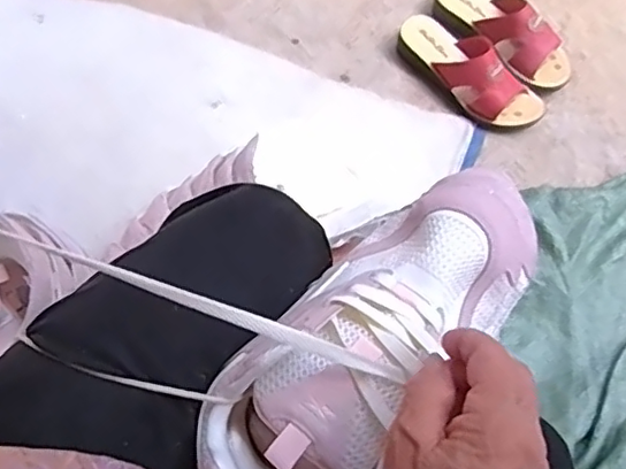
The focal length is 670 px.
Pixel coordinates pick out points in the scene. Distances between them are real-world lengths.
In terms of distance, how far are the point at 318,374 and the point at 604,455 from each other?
54.0 centimetres

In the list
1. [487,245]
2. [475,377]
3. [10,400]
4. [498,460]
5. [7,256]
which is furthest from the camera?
[7,256]

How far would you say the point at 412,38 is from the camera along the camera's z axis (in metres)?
1.00

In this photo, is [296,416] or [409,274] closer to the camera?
[296,416]

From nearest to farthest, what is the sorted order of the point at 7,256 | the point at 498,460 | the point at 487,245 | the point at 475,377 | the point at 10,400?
the point at 498,460
the point at 475,377
the point at 10,400
the point at 487,245
the point at 7,256

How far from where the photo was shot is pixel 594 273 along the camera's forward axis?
886 mm

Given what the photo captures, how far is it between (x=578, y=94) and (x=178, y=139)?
0.58m

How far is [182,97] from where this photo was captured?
944mm

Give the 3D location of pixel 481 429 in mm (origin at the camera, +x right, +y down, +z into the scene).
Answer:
(71, 82, 284)

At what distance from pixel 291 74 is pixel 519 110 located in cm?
32.7

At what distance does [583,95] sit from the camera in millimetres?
1003

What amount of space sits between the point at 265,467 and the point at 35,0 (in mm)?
869

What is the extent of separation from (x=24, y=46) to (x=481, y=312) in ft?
2.60

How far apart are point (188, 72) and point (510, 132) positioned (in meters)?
0.47

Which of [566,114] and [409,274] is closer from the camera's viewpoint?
[409,274]

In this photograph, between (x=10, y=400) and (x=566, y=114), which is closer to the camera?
(x=10, y=400)

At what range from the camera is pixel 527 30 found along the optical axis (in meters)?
0.97

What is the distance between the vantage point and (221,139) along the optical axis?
0.94 metres

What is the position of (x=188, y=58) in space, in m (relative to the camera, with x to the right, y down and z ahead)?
(-0.182, -0.257, 0.961)

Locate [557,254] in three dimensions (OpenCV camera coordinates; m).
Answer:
(0.301, 0.025, 0.847)

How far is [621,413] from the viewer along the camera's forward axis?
0.80 metres

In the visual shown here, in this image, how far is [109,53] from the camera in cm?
94.8

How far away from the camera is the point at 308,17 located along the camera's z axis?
39.99 inches
